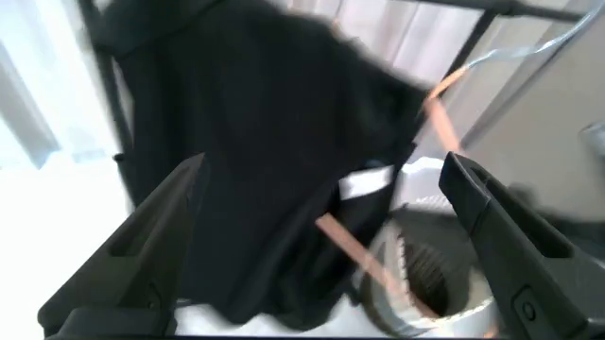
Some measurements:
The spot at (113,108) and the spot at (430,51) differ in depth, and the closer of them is the spot at (113,108).
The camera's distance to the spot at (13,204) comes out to 1.24 m.
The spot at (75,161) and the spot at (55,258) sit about 0.40 m from each other.
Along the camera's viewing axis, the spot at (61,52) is 0.96 m out.
